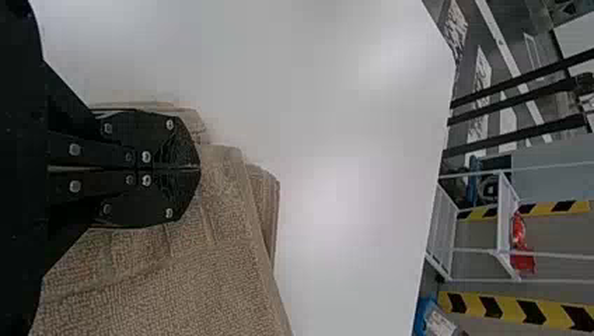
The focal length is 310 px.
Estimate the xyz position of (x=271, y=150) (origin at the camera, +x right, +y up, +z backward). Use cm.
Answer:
(-2.8, 1.5, -28.3)

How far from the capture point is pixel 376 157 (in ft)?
1.280

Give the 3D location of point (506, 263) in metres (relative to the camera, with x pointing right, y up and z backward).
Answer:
(1.047, -0.498, -1.541)

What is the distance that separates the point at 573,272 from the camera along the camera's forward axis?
1.551 meters

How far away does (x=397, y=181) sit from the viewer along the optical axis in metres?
0.410

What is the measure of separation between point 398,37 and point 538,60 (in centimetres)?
730.4

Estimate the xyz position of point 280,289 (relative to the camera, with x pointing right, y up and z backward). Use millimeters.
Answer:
(-18, -104, -258)

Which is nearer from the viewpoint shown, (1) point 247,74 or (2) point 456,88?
(1) point 247,74

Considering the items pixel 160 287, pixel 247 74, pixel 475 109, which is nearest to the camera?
pixel 160 287

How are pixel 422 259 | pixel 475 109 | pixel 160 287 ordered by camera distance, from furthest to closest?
pixel 475 109 > pixel 422 259 > pixel 160 287

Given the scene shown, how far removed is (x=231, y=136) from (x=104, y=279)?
0.138 m

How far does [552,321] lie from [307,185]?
1.889 metres

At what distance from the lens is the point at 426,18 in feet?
2.003

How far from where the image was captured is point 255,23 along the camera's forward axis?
0.306m

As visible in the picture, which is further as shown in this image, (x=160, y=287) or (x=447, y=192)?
(x=447, y=192)

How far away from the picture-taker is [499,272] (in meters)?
1.776

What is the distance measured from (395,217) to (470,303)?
182.4 cm

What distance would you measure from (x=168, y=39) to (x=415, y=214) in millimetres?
361

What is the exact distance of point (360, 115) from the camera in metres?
0.389

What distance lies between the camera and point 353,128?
14.72 inches

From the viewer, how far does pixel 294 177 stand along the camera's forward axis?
0.968ft

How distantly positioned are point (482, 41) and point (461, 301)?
3.581m

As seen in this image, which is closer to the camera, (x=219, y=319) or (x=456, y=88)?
(x=219, y=319)
